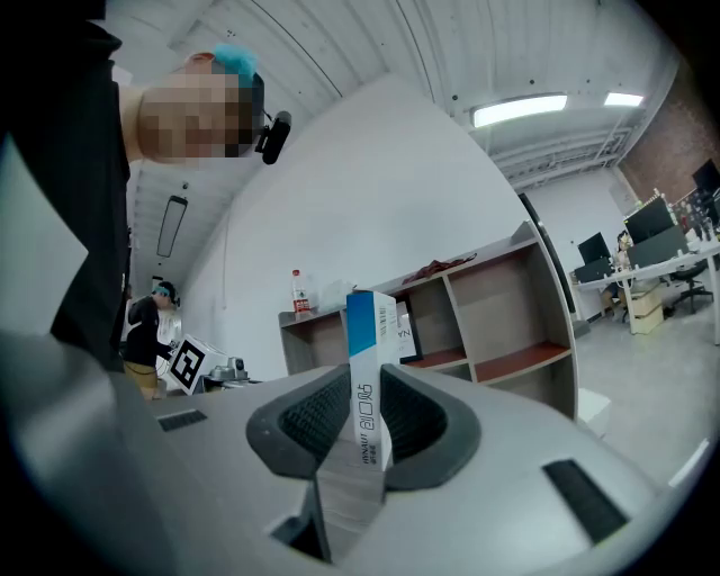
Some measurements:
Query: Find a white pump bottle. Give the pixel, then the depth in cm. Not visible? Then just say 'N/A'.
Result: N/A
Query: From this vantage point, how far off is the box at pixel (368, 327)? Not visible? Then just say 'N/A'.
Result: 11.4 cm.
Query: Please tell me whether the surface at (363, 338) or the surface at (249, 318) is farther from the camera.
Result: The surface at (249, 318).
